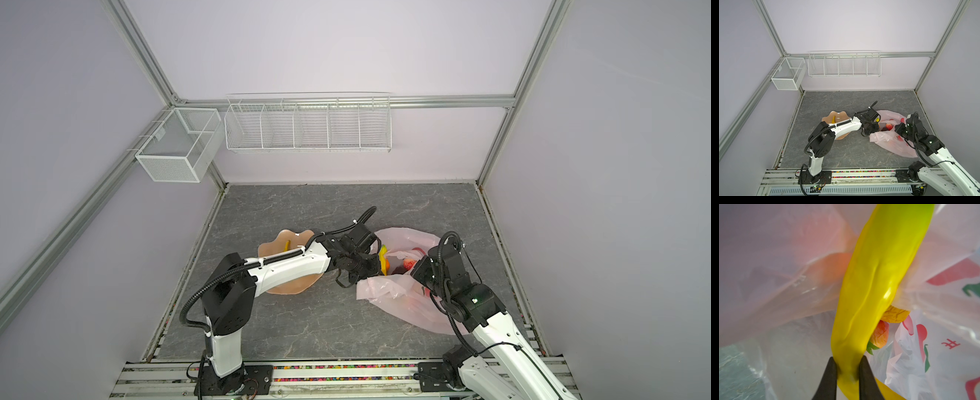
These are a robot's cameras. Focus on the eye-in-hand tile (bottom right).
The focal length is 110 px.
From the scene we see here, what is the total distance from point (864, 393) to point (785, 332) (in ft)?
0.372

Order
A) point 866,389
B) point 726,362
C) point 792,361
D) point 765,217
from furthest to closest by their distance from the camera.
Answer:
1. point 792,361
2. point 726,362
3. point 765,217
4. point 866,389

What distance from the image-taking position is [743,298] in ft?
0.327

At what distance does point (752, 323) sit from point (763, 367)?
0.200ft

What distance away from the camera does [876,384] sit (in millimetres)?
70

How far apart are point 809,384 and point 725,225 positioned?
0.222 metres

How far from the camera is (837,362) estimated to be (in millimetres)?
83

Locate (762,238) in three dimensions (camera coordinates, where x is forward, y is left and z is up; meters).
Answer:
(0.093, 0.077, 0.052)

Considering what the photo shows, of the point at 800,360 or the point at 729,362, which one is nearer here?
the point at 729,362

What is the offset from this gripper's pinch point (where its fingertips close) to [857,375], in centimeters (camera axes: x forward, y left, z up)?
(-1.1, -1.0, -0.1)

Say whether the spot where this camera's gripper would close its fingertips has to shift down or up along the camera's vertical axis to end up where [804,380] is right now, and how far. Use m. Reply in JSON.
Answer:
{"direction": "down", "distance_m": 0.073}

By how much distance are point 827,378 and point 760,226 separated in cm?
12.4

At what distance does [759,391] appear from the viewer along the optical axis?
0.142 m

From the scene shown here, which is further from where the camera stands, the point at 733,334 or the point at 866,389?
the point at 733,334

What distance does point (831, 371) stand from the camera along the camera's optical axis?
7.6 cm

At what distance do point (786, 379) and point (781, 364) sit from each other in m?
0.030

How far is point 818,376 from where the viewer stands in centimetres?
20.0

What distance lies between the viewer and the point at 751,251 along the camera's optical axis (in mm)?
92

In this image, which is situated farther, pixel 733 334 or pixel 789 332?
pixel 789 332

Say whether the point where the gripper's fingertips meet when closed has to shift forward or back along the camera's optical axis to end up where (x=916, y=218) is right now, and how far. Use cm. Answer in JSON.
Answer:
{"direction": "back", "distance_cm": 4.3}

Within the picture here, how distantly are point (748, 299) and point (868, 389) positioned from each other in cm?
12.5

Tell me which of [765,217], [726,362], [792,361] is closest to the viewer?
[765,217]

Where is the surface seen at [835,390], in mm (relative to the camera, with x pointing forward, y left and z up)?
(65, 9, -48)

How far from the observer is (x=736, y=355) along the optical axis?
112 mm

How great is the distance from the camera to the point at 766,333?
12.2 centimetres

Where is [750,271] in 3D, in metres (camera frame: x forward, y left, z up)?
(0.096, 0.090, 0.026)

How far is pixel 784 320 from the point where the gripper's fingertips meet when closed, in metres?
0.086
